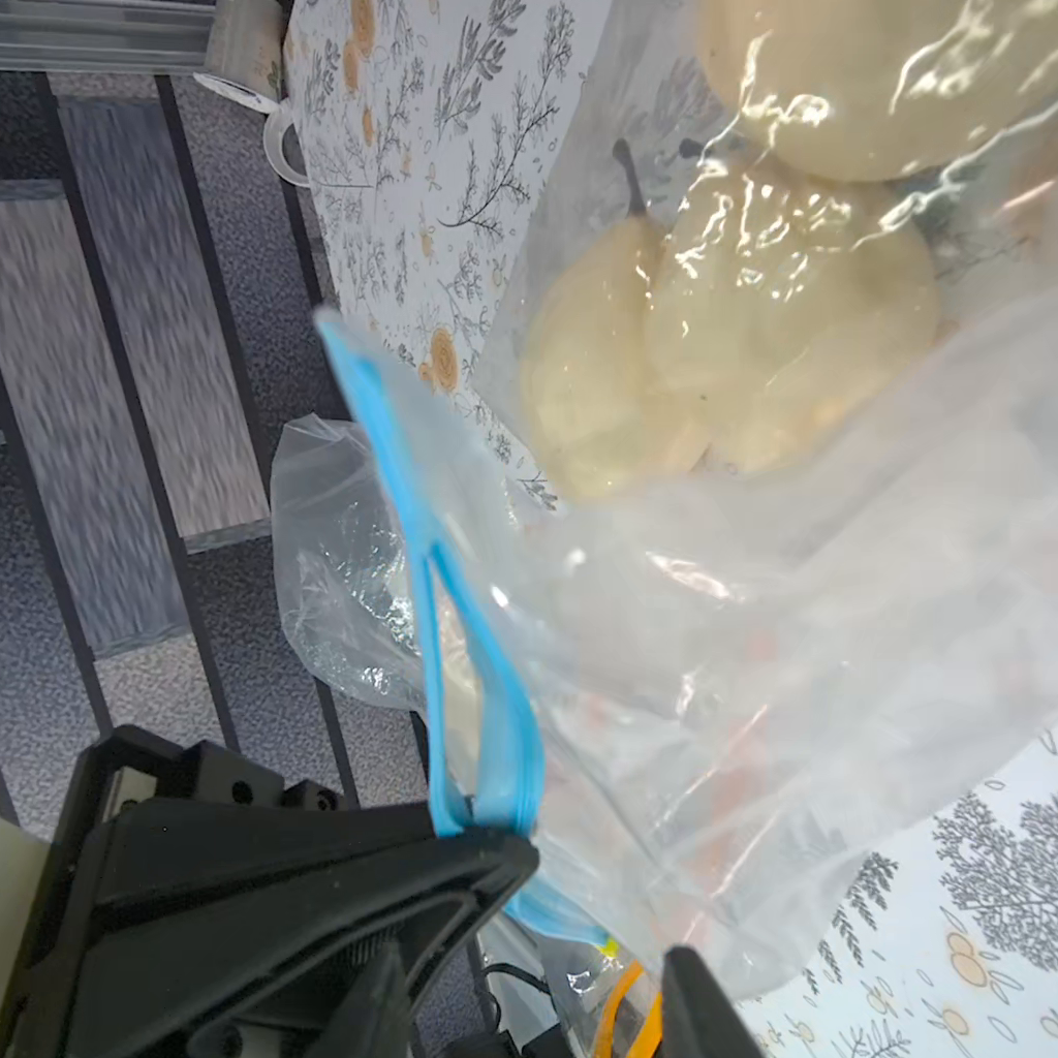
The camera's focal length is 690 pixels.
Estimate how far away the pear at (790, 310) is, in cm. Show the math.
Physical span ~ 6.9 cm
Opposite edges: (691, 186), (862, 400)
Span in pixels = sqrt((862 - 691)**2 + (400 - 186)**2) = 274 px
Depth = focal length * physical span / span in pixels = 690 * 6.9 / 274 = 17.4 cm
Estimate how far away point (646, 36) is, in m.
0.247
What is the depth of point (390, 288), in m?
0.513
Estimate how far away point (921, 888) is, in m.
0.237
